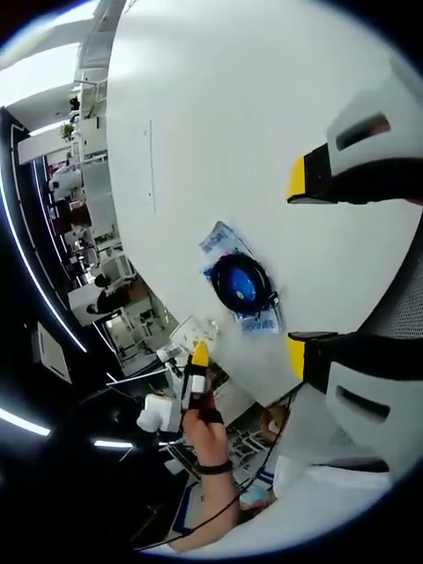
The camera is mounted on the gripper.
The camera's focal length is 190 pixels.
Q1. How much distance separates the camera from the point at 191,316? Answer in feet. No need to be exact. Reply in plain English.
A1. Along the camera's viewing axis, the point at 191,316 is 1 ft out.

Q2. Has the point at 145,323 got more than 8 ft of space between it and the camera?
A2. Yes.

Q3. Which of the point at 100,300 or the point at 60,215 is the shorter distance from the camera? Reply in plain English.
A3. Measured from the camera, the closer of the point at 100,300 and the point at 60,215 is the point at 60,215.

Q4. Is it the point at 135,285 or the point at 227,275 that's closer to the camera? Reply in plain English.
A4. Of the two, the point at 135,285 and the point at 227,275, the one nearest the camera is the point at 227,275.

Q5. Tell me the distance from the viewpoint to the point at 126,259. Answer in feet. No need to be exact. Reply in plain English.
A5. Looking through the camera, the point at 126,259 is about 10 ft away.

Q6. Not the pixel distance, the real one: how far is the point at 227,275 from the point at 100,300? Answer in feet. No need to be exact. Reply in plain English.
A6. Taking depth into account, the point at 227,275 and the point at 100,300 are 12 ft apart.

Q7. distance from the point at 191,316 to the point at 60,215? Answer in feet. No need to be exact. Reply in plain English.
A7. The point at 60,215 lies at a distance from the point at 191,316 of about 12 ft.

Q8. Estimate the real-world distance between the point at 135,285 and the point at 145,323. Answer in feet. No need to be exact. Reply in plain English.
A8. The distance separating the point at 135,285 and the point at 145,323 is roughly 4 ft.

